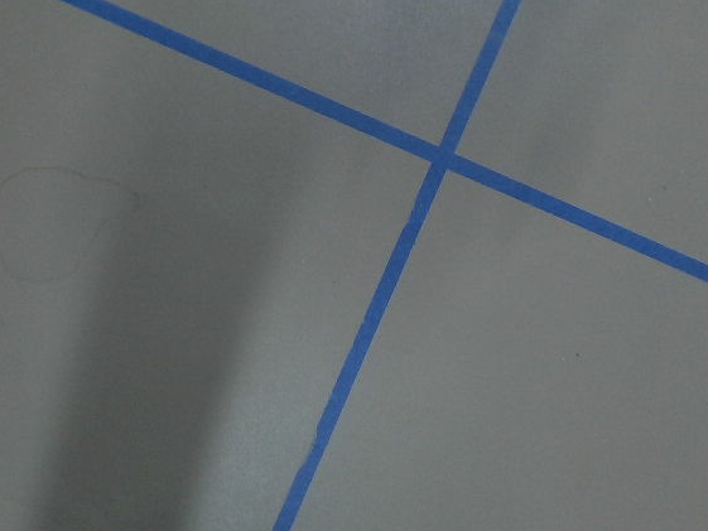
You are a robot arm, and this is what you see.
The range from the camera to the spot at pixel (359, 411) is 35.9cm.
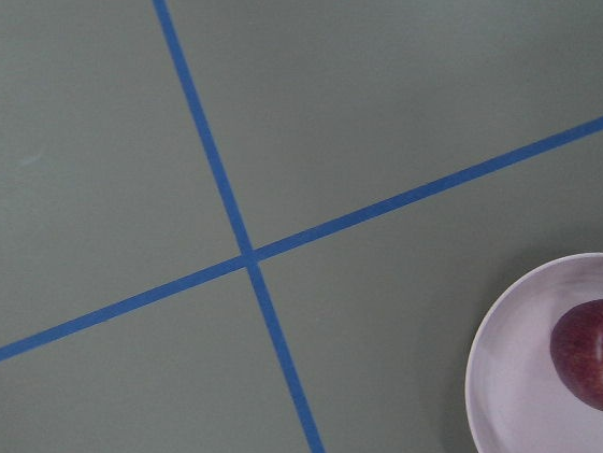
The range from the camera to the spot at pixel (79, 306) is 39.8cm.
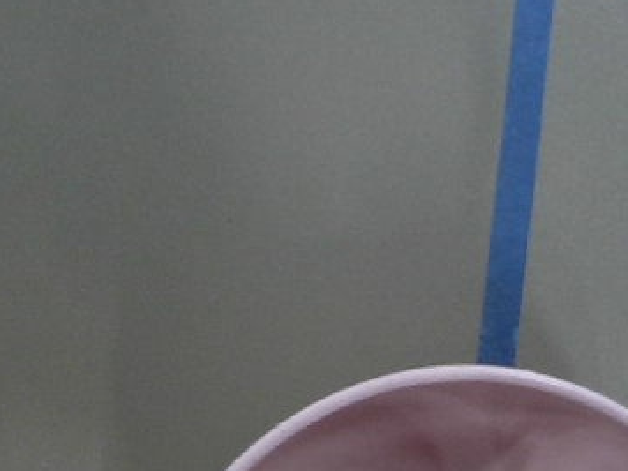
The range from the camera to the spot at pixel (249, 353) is 21.2cm.
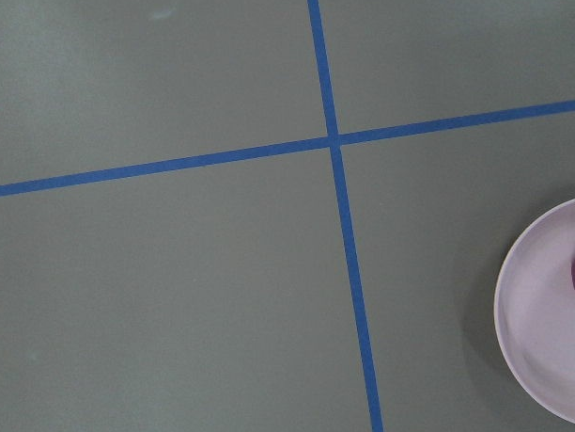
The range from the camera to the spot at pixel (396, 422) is 39.4cm.
